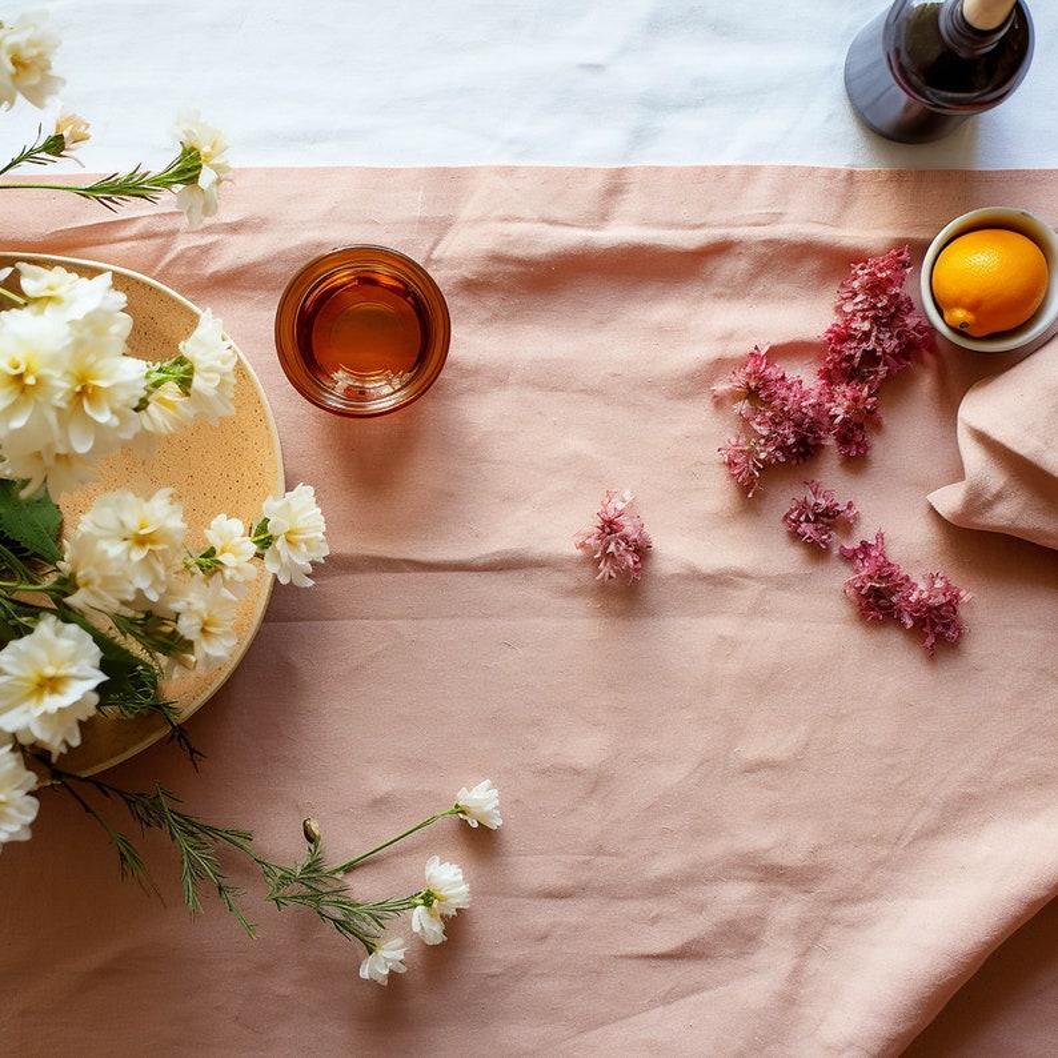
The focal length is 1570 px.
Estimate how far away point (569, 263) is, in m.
0.771
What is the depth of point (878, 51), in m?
0.748
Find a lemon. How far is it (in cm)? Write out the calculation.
Position in the image: (989, 281)
Opposite edges: (937, 301), (1046, 259)
Size in the image = sqrt((1046 - 937)**2 + (301 - 259)**2) = 117 px
Real size ~ 5.5 cm
Distance = focal length * real size / size in the image = 1570 * 5.5 / 117 = 73.8 cm
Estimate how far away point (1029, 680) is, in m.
0.771
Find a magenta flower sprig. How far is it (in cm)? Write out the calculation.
Position in the image: (838, 377)
Opposite edges: (732, 476), (910, 257)
Size in the image = sqrt((910 - 732)**2 + (476 - 257)**2) = 282 px
Real size ~ 13.8 cm
Distance = focal length * real size / size in the image = 1570 * 13.8 / 282 = 76.8 cm
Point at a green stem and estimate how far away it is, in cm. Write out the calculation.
Position in the image: (393, 841)
Opposite edges: (331, 873), (457, 808)
Size in the image = sqrt((457 - 331)**2 + (873 - 808)**2) = 142 px
Real size ~ 6.8 cm
Distance = focal length * real size / size in the image = 1570 * 6.8 / 142 = 75.2 cm
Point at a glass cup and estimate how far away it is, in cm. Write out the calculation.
Position in the image: (363, 331)
Opposite edges: (276, 339), (451, 324)
Size in the image = sqrt((451 - 276)**2 + (339 - 324)**2) = 176 px
Real size ~ 8.4 cm
Distance = focal length * real size / size in the image = 1570 * 8.4 / 176 = 74.9 cm
